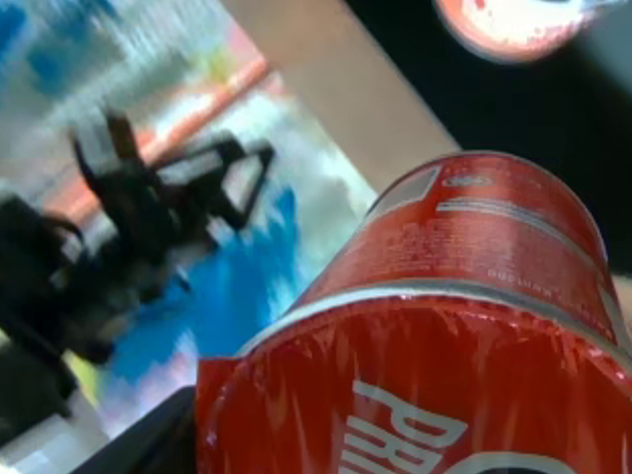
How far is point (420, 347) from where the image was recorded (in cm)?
8.1

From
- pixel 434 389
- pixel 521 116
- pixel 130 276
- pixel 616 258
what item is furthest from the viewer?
pixel 130 276

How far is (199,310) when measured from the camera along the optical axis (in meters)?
1.401

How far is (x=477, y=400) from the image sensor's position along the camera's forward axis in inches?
3.18

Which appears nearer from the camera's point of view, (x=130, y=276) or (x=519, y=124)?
(x=519, y=124)

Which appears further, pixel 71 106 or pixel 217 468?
pixel 71 106

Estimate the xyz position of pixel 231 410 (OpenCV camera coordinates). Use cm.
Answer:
(-1.0, 2.2, 8.8)

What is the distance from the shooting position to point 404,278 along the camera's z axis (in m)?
0.086

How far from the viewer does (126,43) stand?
123.8 cm

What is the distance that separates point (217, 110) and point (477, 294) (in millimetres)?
1258

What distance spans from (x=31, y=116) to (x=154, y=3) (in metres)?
0.293

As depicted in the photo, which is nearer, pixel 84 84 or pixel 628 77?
pixel 628 77

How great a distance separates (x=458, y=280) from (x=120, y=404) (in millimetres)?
1450

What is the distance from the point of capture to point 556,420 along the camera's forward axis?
7.8cm

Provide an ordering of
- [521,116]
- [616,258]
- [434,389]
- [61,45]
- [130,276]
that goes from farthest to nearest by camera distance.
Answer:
[61,45] > [130,276] > [521,116] > [616,258] > [434,389]

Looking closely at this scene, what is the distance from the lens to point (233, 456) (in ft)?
0.289

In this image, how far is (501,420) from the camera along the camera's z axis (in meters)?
0.080

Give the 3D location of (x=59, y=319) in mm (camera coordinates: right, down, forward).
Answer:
(-180, 58, 512)

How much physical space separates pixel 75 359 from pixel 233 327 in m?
0.895

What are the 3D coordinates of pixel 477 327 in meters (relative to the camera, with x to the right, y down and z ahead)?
(0.020, 0.011, 0.079)

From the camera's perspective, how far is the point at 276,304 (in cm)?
141.9

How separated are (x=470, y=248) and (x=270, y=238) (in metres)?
1.292

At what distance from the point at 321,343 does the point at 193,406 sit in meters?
0.019
